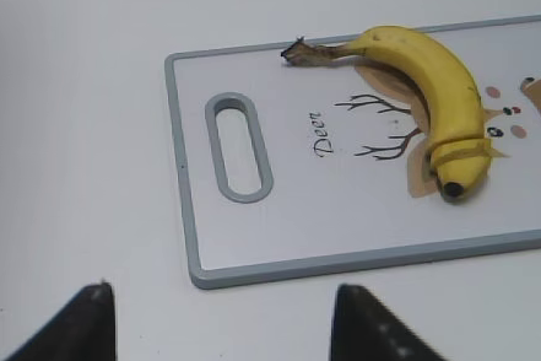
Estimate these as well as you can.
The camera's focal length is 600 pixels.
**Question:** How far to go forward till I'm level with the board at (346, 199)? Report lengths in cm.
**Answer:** Approx. 28.6 cm.

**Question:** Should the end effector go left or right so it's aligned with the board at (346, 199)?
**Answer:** Confirmed: right.

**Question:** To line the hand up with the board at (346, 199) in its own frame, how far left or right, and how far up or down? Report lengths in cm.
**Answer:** Go 8.9 cm right and 9.5 cm down.

